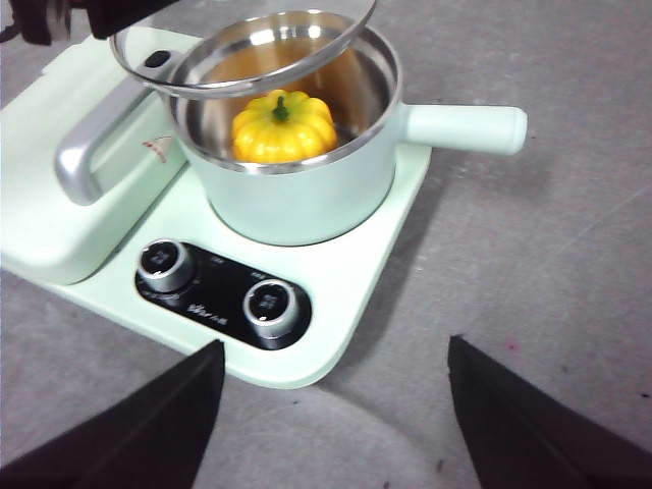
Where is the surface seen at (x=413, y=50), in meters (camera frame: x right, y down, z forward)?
(0.093, -0.226, 0.541)

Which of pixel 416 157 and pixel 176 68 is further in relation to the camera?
pixel 416 157

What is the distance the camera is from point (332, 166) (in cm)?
27.6

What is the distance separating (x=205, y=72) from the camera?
0.334 meters

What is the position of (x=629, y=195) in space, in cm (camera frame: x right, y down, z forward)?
(25.8, -4.2, 40.4)

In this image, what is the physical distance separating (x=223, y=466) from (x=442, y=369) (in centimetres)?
16.5

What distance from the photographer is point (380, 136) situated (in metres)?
0.288

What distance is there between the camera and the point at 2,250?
1.050 ft

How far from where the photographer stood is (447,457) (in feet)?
0.991

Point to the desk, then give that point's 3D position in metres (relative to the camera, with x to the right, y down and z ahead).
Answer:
[550, 265], at (0.175, 0.018, 0.373)

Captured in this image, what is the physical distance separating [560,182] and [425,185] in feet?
0.395

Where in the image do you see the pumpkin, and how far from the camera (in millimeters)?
[283, 124], 335 millimeters

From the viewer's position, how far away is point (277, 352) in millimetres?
292

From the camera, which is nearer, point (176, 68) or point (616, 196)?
point (176, 68)

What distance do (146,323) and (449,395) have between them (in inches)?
8.48

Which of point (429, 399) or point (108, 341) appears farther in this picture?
point (108, 341)

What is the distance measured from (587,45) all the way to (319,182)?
1.384 ft

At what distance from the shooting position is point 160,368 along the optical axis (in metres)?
0.353

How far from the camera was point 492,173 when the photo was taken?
16.95 inches
